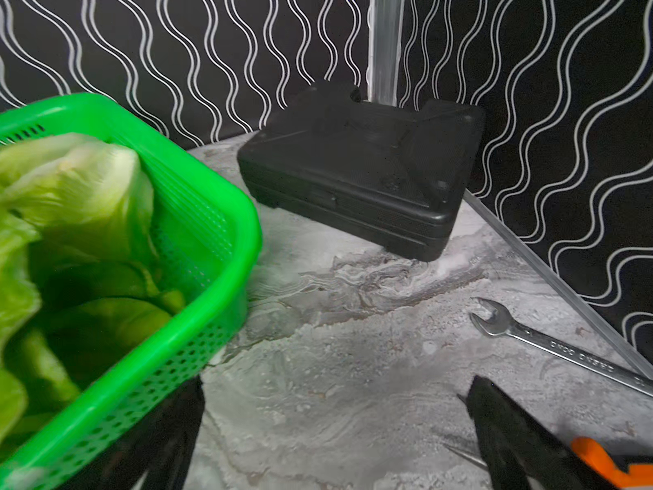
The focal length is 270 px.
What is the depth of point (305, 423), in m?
0.199
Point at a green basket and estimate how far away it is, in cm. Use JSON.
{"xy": [205, 223], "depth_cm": 25.4}
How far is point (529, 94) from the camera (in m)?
0.264
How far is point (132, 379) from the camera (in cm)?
13.3
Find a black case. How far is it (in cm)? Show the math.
Location: (368, 167)
Edges: (265, 126), (464, 189)
Size in the image = √((464 − 265)² + (189 − 126)²) = 209 px
True size ≈ 23.0 cm
Distance = focal length × true size / size in the image = 270 × 23.0 / 209 = 29.7 cm
